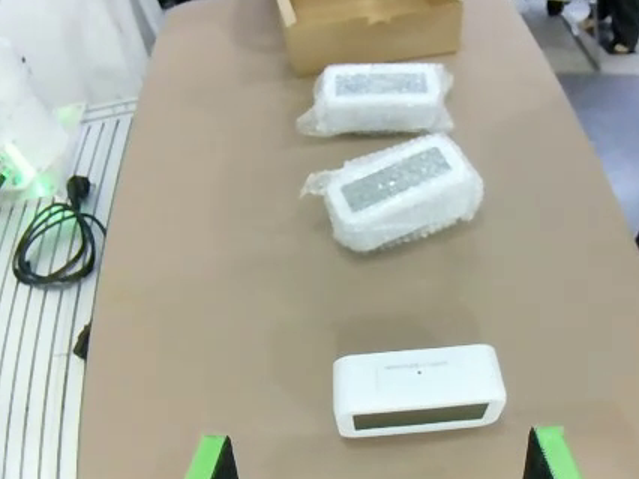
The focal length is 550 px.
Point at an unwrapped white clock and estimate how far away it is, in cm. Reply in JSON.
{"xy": [419, 389], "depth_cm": 41.1}
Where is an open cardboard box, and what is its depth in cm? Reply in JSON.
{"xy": [363, 5], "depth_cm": 81.0}
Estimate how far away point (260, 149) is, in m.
0.646
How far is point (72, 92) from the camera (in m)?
1.809
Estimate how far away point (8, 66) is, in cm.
66.3
